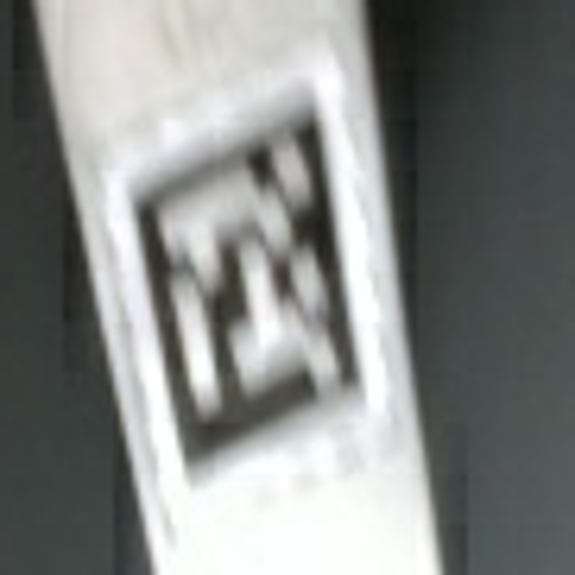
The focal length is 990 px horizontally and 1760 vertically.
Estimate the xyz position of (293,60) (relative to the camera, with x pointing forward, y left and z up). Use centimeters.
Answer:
(10.4, -0.1, 1.3)

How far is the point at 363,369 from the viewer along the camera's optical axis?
0.109 m

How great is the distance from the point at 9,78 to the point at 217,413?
0.046 m

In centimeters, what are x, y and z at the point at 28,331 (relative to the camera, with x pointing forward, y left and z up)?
(14.1, 3.7, -0.4)

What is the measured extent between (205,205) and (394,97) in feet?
0.132

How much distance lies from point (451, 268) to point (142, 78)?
5.4 cm

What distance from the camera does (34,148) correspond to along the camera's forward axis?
5.37 inches

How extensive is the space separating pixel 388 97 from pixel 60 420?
0.053 m

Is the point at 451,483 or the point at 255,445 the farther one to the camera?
the point at 451,483

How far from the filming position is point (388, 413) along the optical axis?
11.0 centimetres

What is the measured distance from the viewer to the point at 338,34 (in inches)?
4.08

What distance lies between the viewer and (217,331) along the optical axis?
108 mm

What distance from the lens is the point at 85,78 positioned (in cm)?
10.4

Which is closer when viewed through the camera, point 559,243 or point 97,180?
point 97,180

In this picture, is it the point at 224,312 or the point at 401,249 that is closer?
the point at 224,312

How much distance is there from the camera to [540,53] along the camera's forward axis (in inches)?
5.38

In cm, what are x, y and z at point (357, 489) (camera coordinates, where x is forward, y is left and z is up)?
(11.1, -0.8, -1.3)

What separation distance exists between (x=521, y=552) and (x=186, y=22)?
0.243 ft

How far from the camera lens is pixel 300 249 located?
4.19 inches

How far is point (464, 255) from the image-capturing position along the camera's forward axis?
5.56 inches
